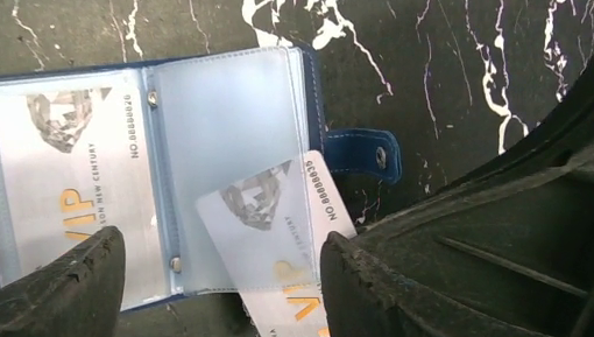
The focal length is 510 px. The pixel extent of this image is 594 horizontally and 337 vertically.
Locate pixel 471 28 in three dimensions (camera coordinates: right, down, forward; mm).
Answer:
(93, -75, 288)

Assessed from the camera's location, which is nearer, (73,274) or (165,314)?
(73,274)

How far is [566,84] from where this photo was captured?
33.0 cm

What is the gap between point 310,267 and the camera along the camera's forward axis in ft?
0.66

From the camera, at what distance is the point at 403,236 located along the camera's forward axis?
0.617 feet

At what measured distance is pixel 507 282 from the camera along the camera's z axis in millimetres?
185

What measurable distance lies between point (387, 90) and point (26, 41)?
0.17 meters

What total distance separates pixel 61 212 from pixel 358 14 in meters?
0.17

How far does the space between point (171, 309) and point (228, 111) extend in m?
0.09

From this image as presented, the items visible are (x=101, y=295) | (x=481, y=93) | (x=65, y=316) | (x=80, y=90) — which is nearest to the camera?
(x=65, y=316)

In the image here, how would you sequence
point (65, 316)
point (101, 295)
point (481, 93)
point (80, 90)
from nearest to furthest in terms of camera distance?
point (65, 316), point (101, 295), point (80, 90), point (481, 93)

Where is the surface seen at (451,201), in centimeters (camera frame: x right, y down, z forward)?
(5.3, 1.1, 18.3)

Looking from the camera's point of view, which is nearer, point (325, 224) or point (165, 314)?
point (325, 224)

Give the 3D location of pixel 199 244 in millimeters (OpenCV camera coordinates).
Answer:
(-40, 31, 203)

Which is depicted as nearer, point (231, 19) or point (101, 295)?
point (101, 295)

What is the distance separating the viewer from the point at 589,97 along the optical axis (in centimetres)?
18.3

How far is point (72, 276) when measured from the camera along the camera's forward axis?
0.10 meters

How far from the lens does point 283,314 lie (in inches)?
8.09

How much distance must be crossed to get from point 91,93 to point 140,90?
0.02 metres

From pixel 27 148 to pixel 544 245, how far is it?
184 mm

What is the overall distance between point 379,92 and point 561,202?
10.8cm

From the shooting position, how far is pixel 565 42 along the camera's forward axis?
12.84 inches

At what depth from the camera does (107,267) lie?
0.12m
